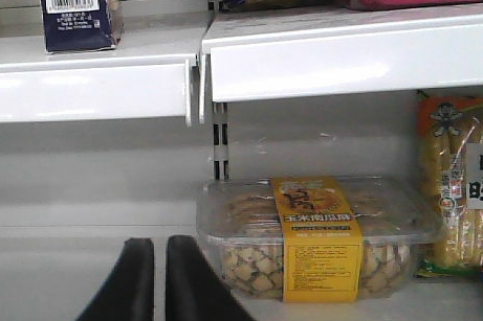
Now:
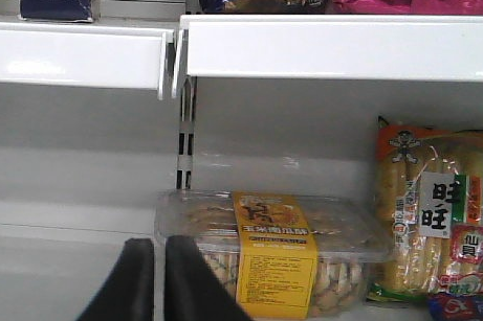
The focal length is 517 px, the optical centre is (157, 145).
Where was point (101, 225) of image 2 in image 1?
[144, 220]
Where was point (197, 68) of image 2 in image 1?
[223, 95]
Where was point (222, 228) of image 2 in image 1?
[264, 219]
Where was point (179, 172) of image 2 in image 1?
[216, 162]
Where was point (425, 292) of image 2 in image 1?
[478, 265]
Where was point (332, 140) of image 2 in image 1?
[370, 117]
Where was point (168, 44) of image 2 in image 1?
[191, 68]
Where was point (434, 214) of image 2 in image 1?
[482, 186]
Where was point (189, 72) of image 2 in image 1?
[215, 99]
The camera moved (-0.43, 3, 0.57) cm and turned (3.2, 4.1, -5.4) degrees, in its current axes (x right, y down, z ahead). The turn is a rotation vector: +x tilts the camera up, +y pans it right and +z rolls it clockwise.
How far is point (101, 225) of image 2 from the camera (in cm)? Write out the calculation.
Match in image 1: (144, 220)
Lens distortion: small
Without the rotation = (144, 220) rotated by (-3.2, -4.1, 5.4) degrees = (98, 247)
Parallax in y = 247 - 225 = 22 px
Pixels from centre = 247 - 145 = 102 px
Depth = (focal length * move down - pixels from centre * move ahead) / parallax = (517 * 3 - 102 * 0.57) / 22 = (1551 - 58.14) / 22 = 1492.86 / 22 = 67.9 cm
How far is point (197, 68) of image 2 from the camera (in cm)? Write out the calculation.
Match in image 1: (223, 95)
Lens distortion: small
Without the rotation = (223, 95) rotated by (-3.2, -4.1, 5.4) degrees = (189, 129)
Parallax in y = 129 - 68 = 61 px
Pixels from centre = 129 - 145 = -16 px
Depth = (focal length * move down - pixels from centre * move ahead) / parallax = (517 * 3 - (-16) * 0.57) / 61 = (1551 - (-9.12)) / 61 = 1560.12 / 61 = 25.6 cm
